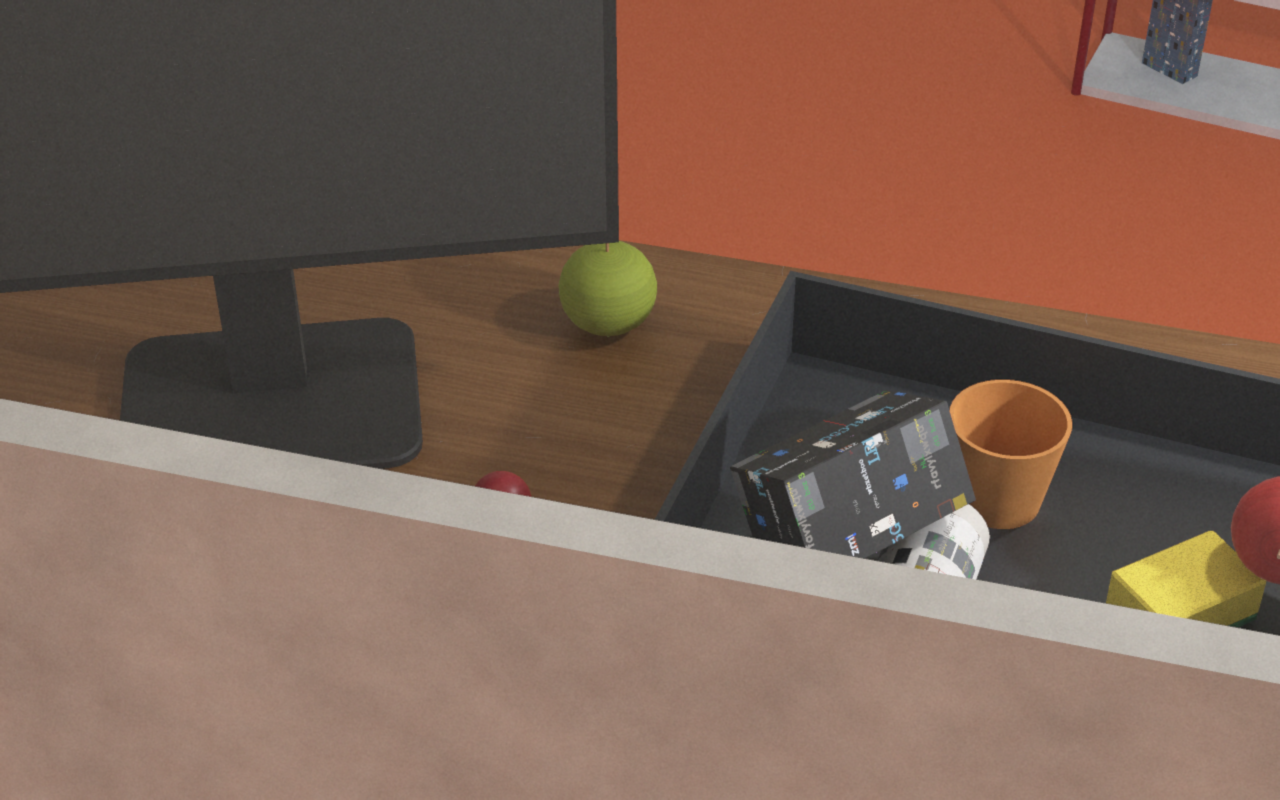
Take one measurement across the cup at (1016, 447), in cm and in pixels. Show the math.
True span ≈ 9.9 cm
Endpoints: (1003, 380), (1032, 519)
Span in the image = √((1032 − 1003)² + (519 − 380)²) = 142 px
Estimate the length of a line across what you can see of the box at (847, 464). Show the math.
True span ≈ 9.3 cm
Endpoints: (825, 420), (887, 546)
Span in the image = √((887 − 825)² + (546 − 420)²) = 140 px
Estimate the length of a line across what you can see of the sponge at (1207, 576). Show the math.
True span ≈ 8.4 cm
Endpoints: (1134, 562), (1264, 587)
Span in the image = √((1264 − 1134)² + (587 − 562)²) = 132 px
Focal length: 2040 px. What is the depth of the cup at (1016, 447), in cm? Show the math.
Distance = focal length × true span ÷ span in the image = 2040 × 9.9 ÷ 142 = 142.2 cm
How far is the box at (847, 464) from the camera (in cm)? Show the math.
Distance = focal length × true span ÷ span in the image = 2040 × 9.3 ÷ 140 = 135.5 cm
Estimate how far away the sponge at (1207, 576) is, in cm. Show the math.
Distance = focal length × true span ÷ span in the image = 2040 × 8.4 ÷ 132 = 129.8 cm
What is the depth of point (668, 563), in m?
0.648
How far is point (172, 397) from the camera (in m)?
1.521
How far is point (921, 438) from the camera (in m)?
1.293
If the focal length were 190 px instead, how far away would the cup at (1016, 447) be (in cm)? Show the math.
Distance = focal length × true span ÷ span in the image = 190 × 9.9 ÷ 142 = 13.2 cm
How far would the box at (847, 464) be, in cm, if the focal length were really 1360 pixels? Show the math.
Distance = focal length × true span ÷ span in the image = 1360 × 9.3 ÷ 140 = 90.3 cm
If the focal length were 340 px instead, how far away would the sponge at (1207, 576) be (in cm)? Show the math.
Distance = focal length × true span ÷ span in the image = 340 × 8.4 ÷ 132 = 21.6 cm
